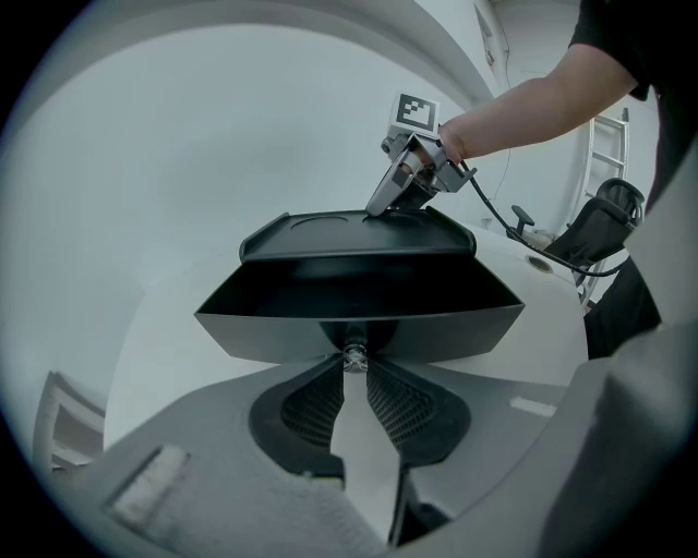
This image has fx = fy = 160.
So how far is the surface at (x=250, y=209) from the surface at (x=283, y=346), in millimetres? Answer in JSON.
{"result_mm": 352}
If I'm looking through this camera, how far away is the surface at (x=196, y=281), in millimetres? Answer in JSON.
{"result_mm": 254}
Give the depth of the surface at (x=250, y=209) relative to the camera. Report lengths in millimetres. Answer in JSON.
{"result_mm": 337}
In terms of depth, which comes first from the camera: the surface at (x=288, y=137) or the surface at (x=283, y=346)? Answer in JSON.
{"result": "surface at (x=283, y=346)"}
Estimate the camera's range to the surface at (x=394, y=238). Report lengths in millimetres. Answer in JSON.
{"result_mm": 176}
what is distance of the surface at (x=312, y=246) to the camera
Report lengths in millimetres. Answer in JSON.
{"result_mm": 170}
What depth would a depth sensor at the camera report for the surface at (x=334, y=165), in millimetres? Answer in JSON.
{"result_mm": 401}
